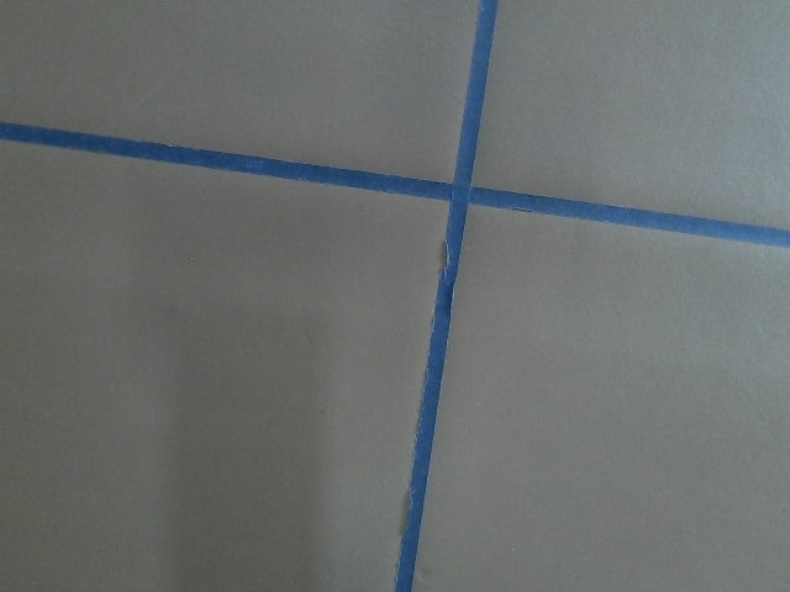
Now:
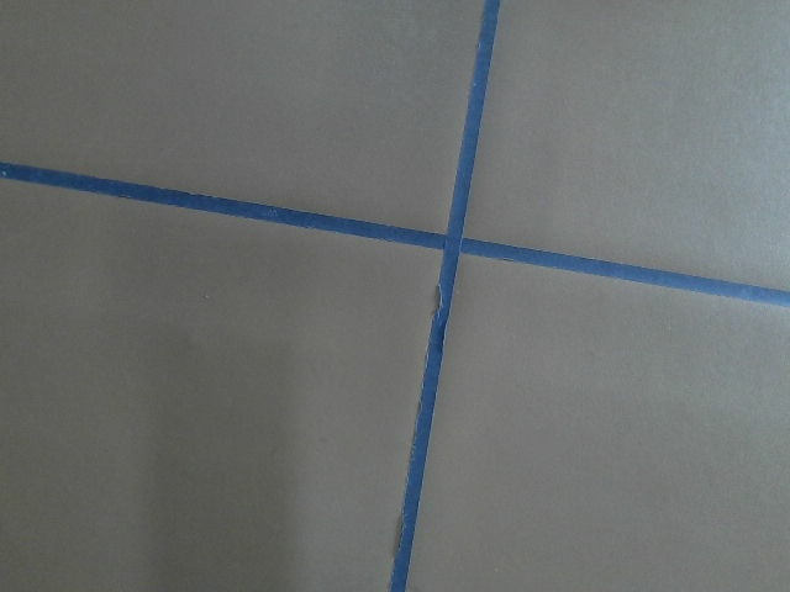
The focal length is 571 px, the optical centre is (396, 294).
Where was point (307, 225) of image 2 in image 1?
[298, 177]
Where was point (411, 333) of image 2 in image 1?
[416, 295]
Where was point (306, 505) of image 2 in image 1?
[306, 480]
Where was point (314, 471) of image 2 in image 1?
[313, 445]
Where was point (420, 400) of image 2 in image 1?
[427, 367]
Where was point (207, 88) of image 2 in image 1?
[183, 26]
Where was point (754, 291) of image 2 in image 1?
out of view
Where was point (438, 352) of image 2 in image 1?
[446, 315]
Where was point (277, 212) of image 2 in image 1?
[264, 164]
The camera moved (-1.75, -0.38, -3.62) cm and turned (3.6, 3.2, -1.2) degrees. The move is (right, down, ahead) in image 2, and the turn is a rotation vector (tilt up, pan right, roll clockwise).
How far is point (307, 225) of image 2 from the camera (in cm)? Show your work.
Match in image 1: (298, 177)
Lens distortion: small
Without the rotation = (298, 177) rotated by (-3.6, -3.2, 1.2) degrees = (268, 211)
Parallax in x = 268 − 307 = -39 px
Pixels from centre = 268 − 396 = -128 px
Depth = (focal length × move right − pixels from centre × move ahead) ÷ parallax = (571 × (-1.75) − (-128) × (-3.62)) ÷ (-39) = (-999.25 − 463.36) ÷ (-39) = -1462.61 ÷ (-39) = 37.5 cm
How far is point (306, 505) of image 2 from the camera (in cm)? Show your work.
Match in image 1: (306, 480)
Lens distortion: small
Without the rotation = (306, 480) rotated by (-3.6, -3.2, 1.2) degrees = (266, 520)
Parallax in x = 266 − 306 = -40 px
Pixels from centre = 266 − 396 = -130 px
Depth = (focal length × move right − pixels from centre × move ahead) ÷ parallax = (571 × (-1.75) − (-130) × (-3.62)) ÷ (-40) = (-999.25 − 470.6) ÷ (-40) = -1469.85 ÷ (-40) = 36.7 cm
